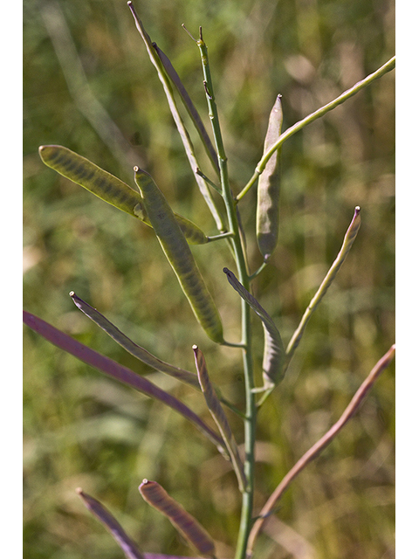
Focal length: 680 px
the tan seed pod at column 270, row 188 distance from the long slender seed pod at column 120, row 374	1.7 inches
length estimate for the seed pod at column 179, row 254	1.2 inches
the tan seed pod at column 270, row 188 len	1.2 inches
